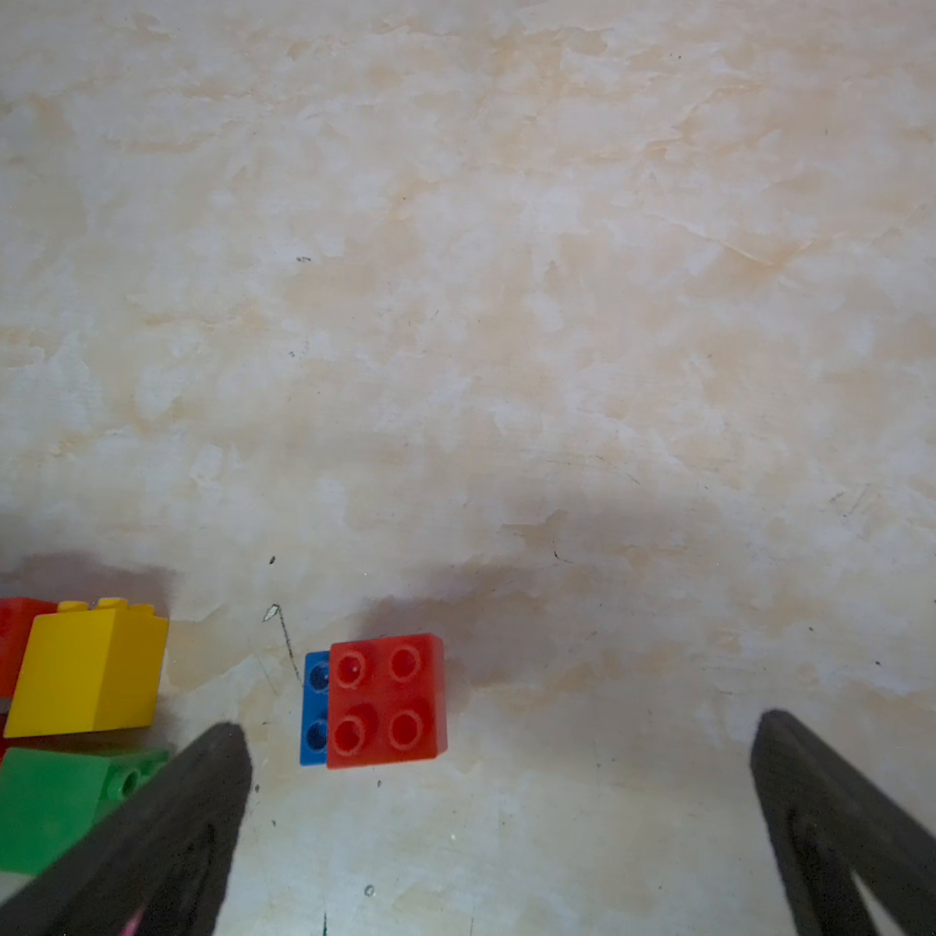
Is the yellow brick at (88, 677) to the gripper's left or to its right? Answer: left
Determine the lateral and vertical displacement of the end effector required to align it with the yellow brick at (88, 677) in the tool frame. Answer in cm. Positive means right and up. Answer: [-14.8, -6.3]
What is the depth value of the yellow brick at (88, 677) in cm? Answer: 18.7
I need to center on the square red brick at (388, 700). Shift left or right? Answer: left
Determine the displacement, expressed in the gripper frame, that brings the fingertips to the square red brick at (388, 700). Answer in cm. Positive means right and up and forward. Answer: [-3.4, -4.2, 4.4]
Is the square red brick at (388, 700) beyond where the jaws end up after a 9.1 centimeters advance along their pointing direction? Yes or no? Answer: no
